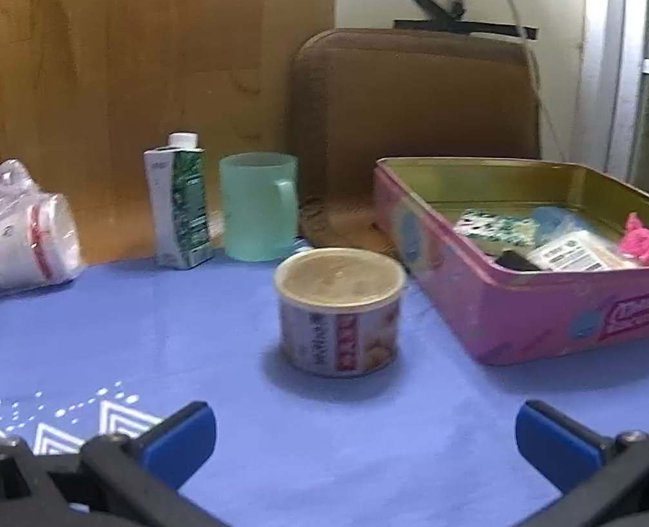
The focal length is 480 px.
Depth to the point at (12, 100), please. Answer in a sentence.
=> From where the picture was taken, the point at (12, 100) is about 43.0 cm away.
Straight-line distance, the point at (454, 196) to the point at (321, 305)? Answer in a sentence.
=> The vector from the point at (454, 196) to the point at (321, 305) has a length of 35.6 cm.
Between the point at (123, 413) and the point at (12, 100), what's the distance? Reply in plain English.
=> Straight-line distance, the point at (123, 413) to the point at (12, 100): 39.6 cm.
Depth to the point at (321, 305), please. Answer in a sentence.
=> The point at (321, 305) has a depth from the camera of 27.6 cm.
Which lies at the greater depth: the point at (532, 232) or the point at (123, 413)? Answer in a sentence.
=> In terms of distance to the camera, between the point at (532, 232) and the point at (123, 413) the larger belongs to the point at (532, 232).
